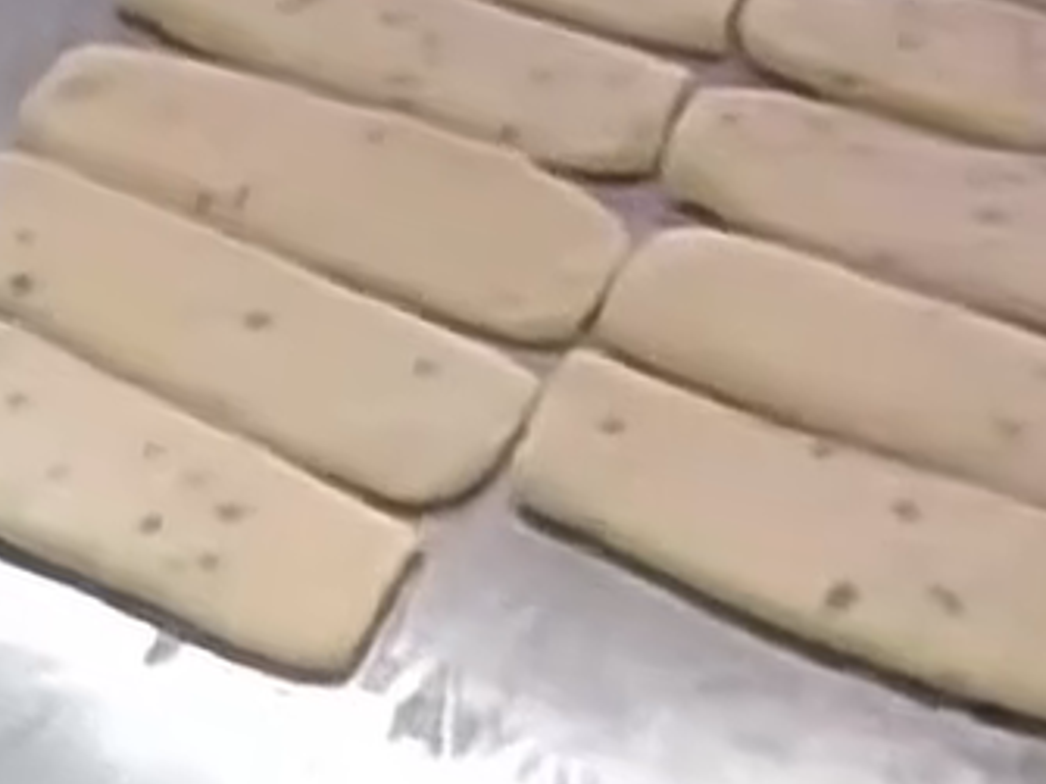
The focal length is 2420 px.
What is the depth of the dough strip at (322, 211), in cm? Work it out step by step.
Edge pixels: (48, 67), (604, 291)
Real size ≈ 18.0 cm
Apparent size = √((604 − 48)² + (291 − 67)²) = 599 px
Distance from the camera = focal length × real size / apparent size = 2420 × 18.0 / 599 = 72.7 cm
